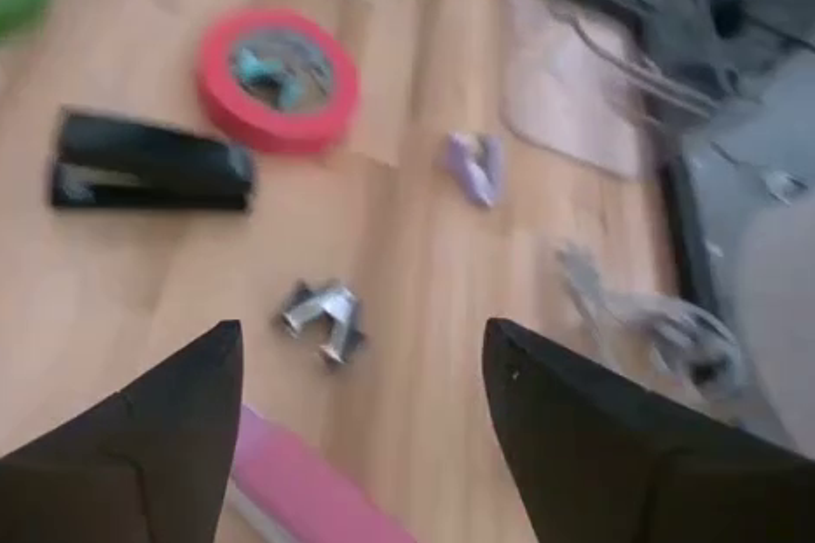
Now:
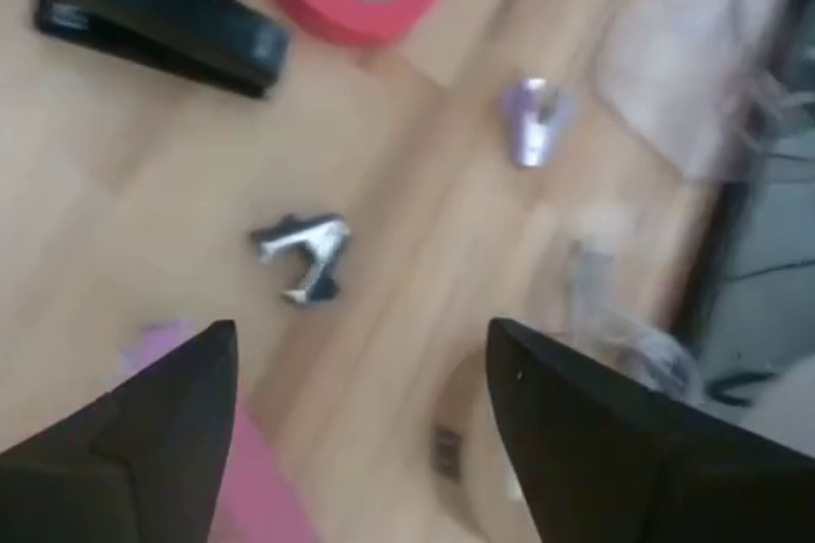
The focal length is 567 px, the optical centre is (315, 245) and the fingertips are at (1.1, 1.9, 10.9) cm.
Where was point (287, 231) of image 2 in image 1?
[302, 300]
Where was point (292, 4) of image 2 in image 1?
[248, 133]
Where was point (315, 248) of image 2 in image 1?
[334, 316]
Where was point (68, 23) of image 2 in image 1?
[76, 196]
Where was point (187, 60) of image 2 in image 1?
[178, 196]
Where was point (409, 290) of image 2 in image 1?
[432, 326]
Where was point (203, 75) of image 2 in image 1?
[193, 204]
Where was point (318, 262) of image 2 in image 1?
[340, 323]
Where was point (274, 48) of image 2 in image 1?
[246, 163]
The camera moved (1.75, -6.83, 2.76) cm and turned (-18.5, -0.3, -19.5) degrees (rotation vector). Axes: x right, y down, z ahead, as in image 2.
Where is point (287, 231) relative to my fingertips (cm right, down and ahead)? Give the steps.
Same point in image 1: (302, 300)
Lens distortion: small
With the camera's turn undone = (302, 300) rotated by (18.5, 0.3, 19.5) degrees = (318, 111)
Shift in y = 111 - 231 = -120 px
Pixels from centre = 111 - 245 = -134 px
Depth = (focal length * move down - pixels from centre * move ahead) / shift = (567 * (-6.83) - (-134) * 2.76) / (-120) = (-3872.61 - (-369.84)) / (-120) = -3502.77 / (-120) = 29.2 cm
Right of the camera = (x - centre x) * depth / focal length = (287 - 315) * 29.2 / 567 = -1.4 cm
Down from the camera = (y - centre y) * depth / focal length = (231 - 245) * 29.2 / 567 = -0.7 cm
Offset = (right, down, depth) - fingertips = (-1.4, -0.7, 29.2) - (1.1, 1.9, 10.9) = (-2.5, -2.6, 18.3) cm
Between the fingers? no
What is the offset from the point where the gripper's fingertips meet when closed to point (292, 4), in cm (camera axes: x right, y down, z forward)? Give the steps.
Same point in image 1: (248, 133)
Lens distortion: small
With the camera's turn undone = (248, 133) rotated by (18.5, 0.3, 19.5) degrees = (323, -93)
Shift in y = -93 - 4 = -97 px
Pixels from centre = -93 - 245 = -338 px
Depth = (focal length * move down - pixels from centre * move ahead) / shift = (567 * (-6.83) - (-338) * 2.76) / (-97) = (-3872.61 - (-932.88)) / (-97) = -2939.73 / (-97) = 30.3 cm
Right of the camera = (x - centre x) * depth / focal length = (292 - 315) * 30.3 / 567 = -1.2 cm
Down from the camera = (y - centre y) * depth / focal length = (4 - 245) * 30.3 / 567 = -12.9 cm
Offset = (right, down, depth) - fingertips = (-1.2, -12.9, 30.3) - (1.1, 1.9, 10.9) = (-2.3, -14.8, 19.4) cm
Between the fingers? no
